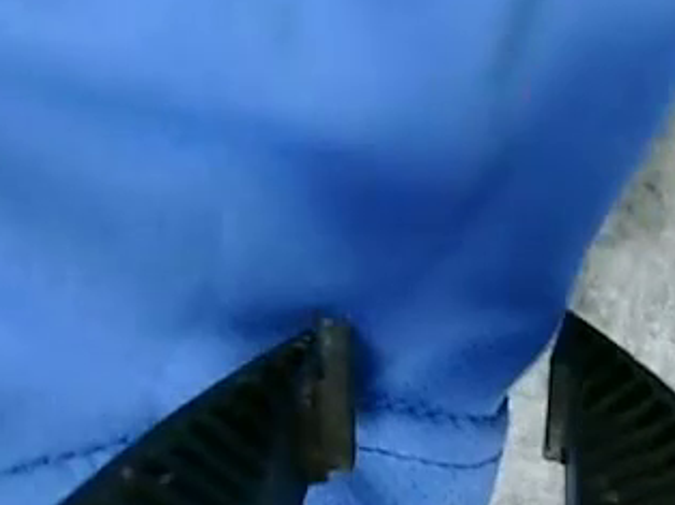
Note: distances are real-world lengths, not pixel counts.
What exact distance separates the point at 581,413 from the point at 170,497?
0.045 metres

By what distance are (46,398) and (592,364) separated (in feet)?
0.295

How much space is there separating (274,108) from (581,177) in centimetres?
4.5

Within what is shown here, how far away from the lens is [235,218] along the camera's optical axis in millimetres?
145

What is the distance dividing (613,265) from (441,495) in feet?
0.146

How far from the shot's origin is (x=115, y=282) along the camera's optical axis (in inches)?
6.00

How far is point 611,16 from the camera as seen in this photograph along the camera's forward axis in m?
0.126

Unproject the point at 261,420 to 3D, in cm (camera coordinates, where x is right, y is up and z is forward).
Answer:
(-0.9, -1.9, 11.4)

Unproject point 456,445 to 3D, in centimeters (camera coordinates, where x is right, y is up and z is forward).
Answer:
(1.8, -3.0, 15.1)

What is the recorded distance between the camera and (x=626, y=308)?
15.1 centimetres

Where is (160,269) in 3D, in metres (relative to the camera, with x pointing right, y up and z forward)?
(-0.027, -0.003, 0.151)

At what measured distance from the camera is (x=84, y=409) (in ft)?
0.537

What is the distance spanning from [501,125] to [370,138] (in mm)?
18

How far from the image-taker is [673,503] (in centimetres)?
9.4

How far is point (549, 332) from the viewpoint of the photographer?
145mm

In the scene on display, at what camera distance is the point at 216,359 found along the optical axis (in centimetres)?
15.7

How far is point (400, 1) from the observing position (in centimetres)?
12.6

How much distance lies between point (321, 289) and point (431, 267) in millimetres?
17
